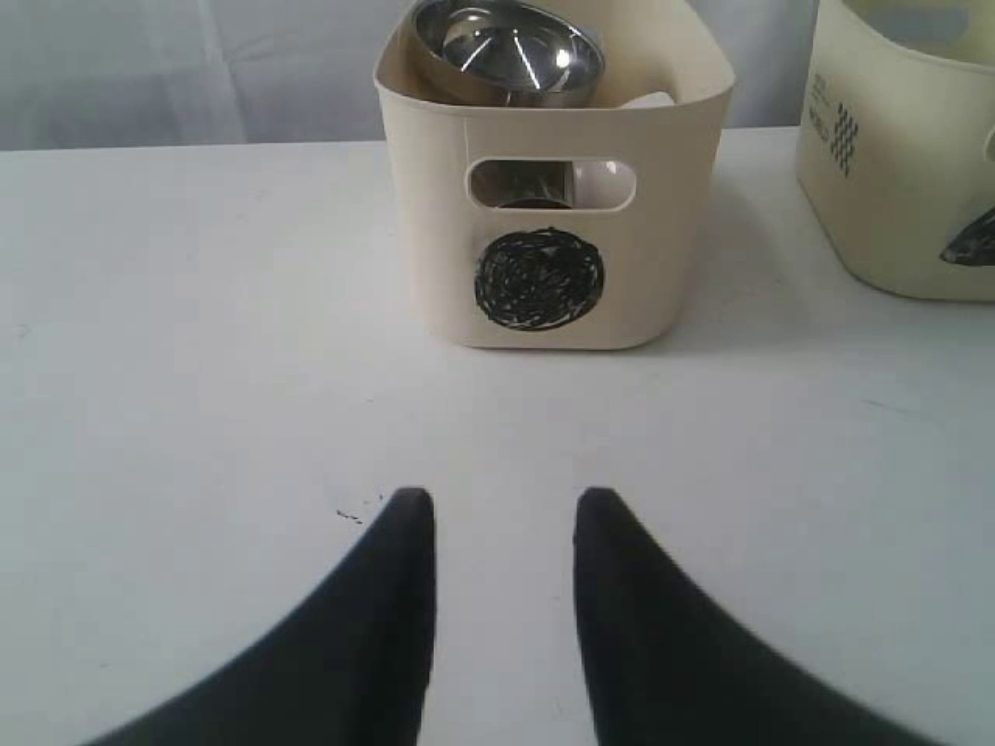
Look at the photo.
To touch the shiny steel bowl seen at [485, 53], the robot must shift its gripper 0.7 cm left, 7.0 cm up and 41.0 cm forward.
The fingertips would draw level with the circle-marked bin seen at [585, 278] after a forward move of 26.4 cm.
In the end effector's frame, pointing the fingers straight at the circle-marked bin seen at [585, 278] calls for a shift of 4.3 cm right and 3.3 cm down.
